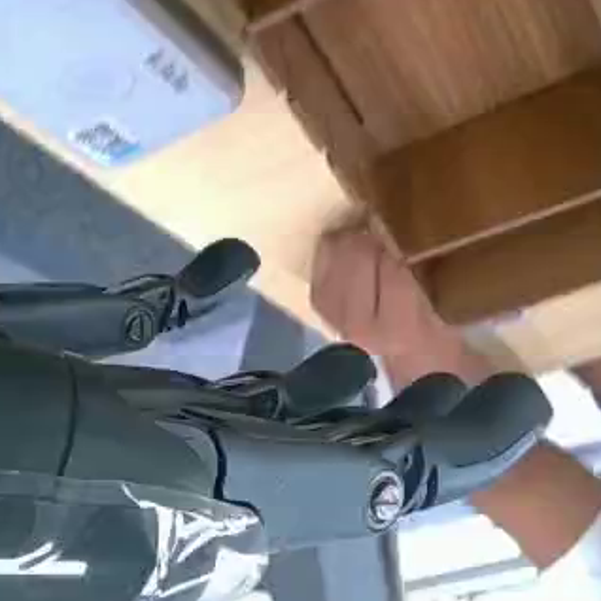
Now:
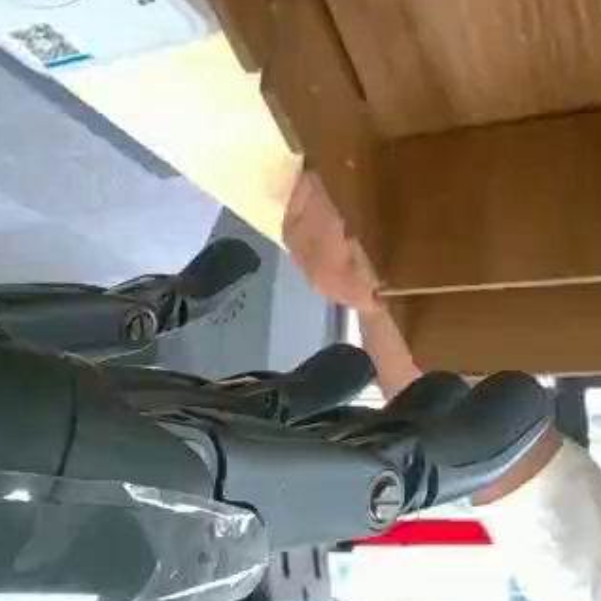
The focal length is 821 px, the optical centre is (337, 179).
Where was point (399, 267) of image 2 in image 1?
[414, 237]
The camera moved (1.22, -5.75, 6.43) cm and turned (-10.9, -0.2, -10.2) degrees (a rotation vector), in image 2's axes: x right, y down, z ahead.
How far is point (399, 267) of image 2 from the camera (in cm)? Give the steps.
Same point in image 1: (414, 237)
Lens distortion: small
Without the rotation = (414, 237) rotated by (10.9, 0.2, 10.2) degrees = (420, 94)
Shift in y = 94 − 267 = -173 px
Pixels from centre = 94 − 179 = -85 px
Depth = (focal length × move down − pixels from centre × move ahead) ÷ shift = (821 × (-5.75) − (-85) × 6.43) ÷ (-173) = (-4720.75 − (-546.55)) ÷ (-173) = -4174.2 ÷ (-173) = 24.1 cm
